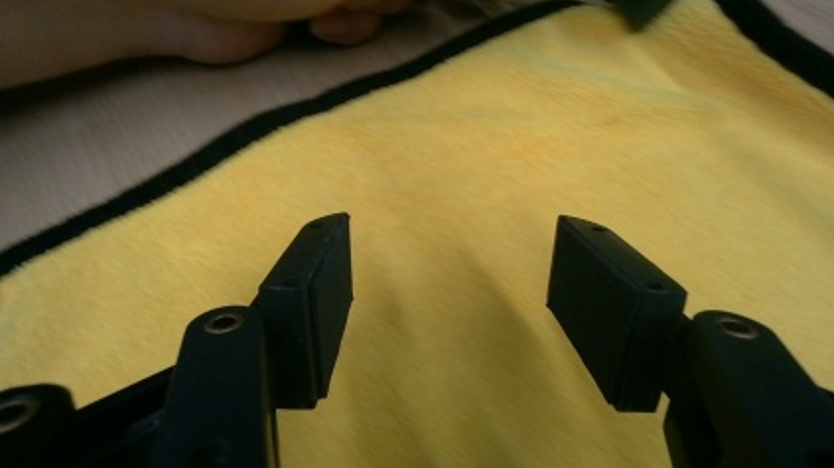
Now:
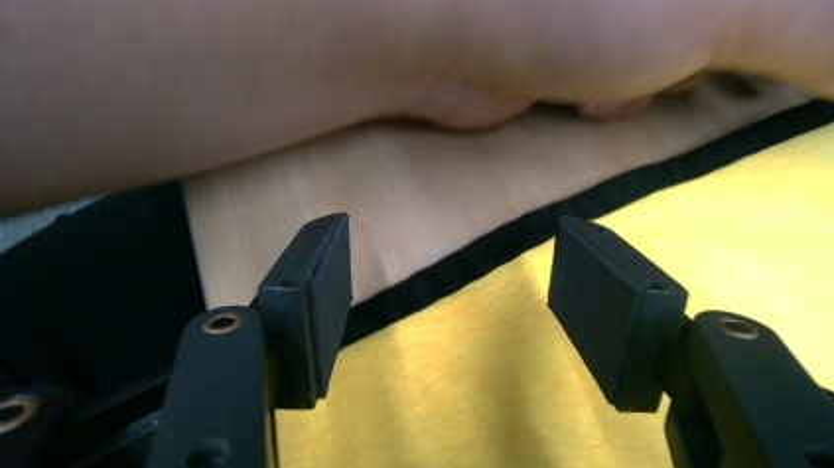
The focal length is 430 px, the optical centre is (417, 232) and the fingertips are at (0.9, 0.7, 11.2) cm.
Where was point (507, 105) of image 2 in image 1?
[237, 30]
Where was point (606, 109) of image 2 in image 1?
[330, 28]
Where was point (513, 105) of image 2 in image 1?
[245, 29]
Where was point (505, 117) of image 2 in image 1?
[253, 49]
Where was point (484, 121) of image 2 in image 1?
[231, 53]
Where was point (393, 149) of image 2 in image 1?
[164, 91]
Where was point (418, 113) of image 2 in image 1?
[161, 49]
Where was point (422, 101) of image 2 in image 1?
[155, 34]
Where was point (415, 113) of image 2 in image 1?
[158, 49]
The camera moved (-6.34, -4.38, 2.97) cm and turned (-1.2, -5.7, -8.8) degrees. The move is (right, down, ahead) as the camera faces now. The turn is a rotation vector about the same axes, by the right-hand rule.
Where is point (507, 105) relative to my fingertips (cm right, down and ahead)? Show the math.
In image 1: (237, 30)
Lens distortion: small
Without the rotation = (237, 30) rotated by (1.2, 5.7, 8.8) degrees = (316, 4)
Disparity in x = 316 - 507 = -191 px
Pixels from centre = 316 - 417 = -101 px
Depth = (focal length * move right - pixels from centre * move ahead) / disparity = (430 * (-6.34) - (-101) * 2.97) / (-191) = (-2726.2 - (-299.97)) / (-191) = -2426.23 / (-191) = 12.7 cm
Right of the camera = (x - centre x) * depth / focal length = (507 - 417) * 12.7 / 430 = 2.7 cm
Down from the camera = (y - centre y) * depth / focal length = (105 - 232) * 12.7 / 430 = -3.8 cm
From the fingertips = (right, down, depth) - fingertips = (2.7, -3.8, 12.7) - (0.9, 0.7, 11.2) = (1.8, -4.5, 1.5) cm
If I closed now, would that point be between the fingertips? no
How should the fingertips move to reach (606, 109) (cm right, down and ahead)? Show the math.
In image 1: (330, 28)
Lens distortion: small
Without the rotation = (330, 28) rotated by (1.2, 5.7, 8.8) degrees = (406, 12)
Disparity in x = 406 - 606 = -200 px
Pixels from centre = 406 - 417 = -11 px
Depth = (focal length * move right - pixels from centre * move ahead) / disparity = (430 * (-6.34) - (-11) * 2.97) / (-200) = (-2726.2 - (-32.67)) / (-200) = -2693.53 / (-200) = 13.5 cm
Right of the camera = (x - centre x) * depth / focal length = (606 - 417) * 13.5 / 430 = 5.9 cm
Down from the camera = (y - centre y) * depth / focal length = (109 - 232) * 13.5 / 430 = -3.9 cm
From the fingertips = (right, down, depth) - fingertips = (5.9, -3.9, 13.5) - (0.9, 0.7, 11.2) = (5.0, -4.6, 2.3) cm
If I closed now, would that point be between the fingertips? no
